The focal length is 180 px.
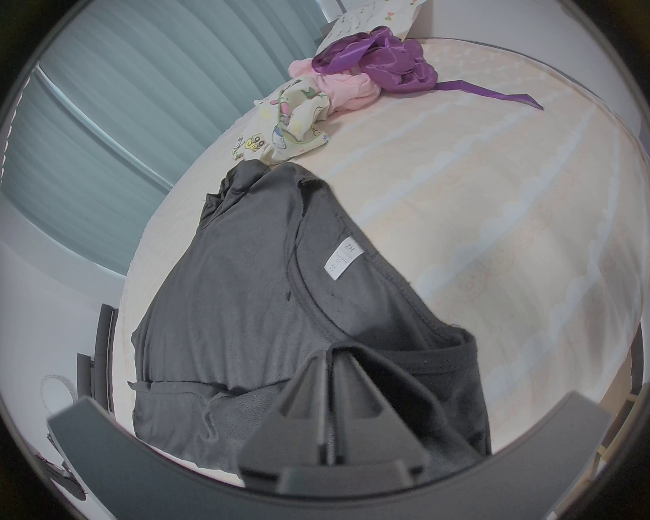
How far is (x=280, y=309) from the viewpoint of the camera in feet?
0.466

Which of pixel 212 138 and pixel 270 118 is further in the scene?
pixel 212 138

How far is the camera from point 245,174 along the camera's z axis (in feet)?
0.756

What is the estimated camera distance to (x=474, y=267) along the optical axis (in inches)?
3.69

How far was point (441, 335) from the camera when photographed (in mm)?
85

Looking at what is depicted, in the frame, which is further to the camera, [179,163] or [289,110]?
[179,163]

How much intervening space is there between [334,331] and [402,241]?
3.19 inches

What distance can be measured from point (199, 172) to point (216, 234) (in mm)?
572

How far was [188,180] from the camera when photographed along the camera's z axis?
2.114 ft

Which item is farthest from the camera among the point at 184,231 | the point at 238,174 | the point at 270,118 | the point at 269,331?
the point at 184,231

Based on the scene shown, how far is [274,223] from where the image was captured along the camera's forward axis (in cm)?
18.8

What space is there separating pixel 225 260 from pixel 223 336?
0.303ft

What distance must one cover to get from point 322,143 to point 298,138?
3.8 cm

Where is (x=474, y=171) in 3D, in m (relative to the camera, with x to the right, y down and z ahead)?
(0.131, -0.078, 0.115)

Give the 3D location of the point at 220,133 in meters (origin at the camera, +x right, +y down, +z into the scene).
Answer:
(-0.804, -0.986, 1.052)

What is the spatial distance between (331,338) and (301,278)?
0.055 m

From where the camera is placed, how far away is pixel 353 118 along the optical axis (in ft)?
0.749

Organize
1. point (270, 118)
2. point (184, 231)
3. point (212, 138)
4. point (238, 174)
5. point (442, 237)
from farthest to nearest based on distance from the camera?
point (212, 138) → point (184, 231) → point (238, 174) → point (270, 118) → point (442, 237)

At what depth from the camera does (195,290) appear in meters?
0.211

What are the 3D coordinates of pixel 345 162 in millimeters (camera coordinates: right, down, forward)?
(25, -112, 186)

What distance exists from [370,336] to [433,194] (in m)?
0.121

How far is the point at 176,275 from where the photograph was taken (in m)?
0.266

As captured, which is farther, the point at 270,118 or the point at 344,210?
the point at 270,118
